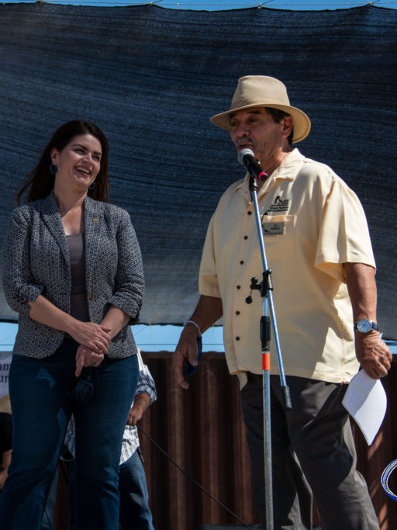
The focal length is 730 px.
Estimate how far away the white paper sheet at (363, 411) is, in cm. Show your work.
Endpoints: (362, 369), (369, 446)
Real size ≈ 24.6 cm
Apparent size = sqrt((369 - 362)^2 + (446 - 369)^2) = 77 px
Depth = focal length * real size / apparent size = 730 * 24.6 / 77 = 233.2 cm
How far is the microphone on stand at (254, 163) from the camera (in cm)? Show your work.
Endpoints: (241, 149), (264, 180)
Real size ≈ 13.6 cm
Apparent size = sqrt((264 - 241)^2 + (180 - 149)^2) = 39 px
Depth = focal length * real size / apparent size = 730 * 13.6 / 39 = 254.6 cm
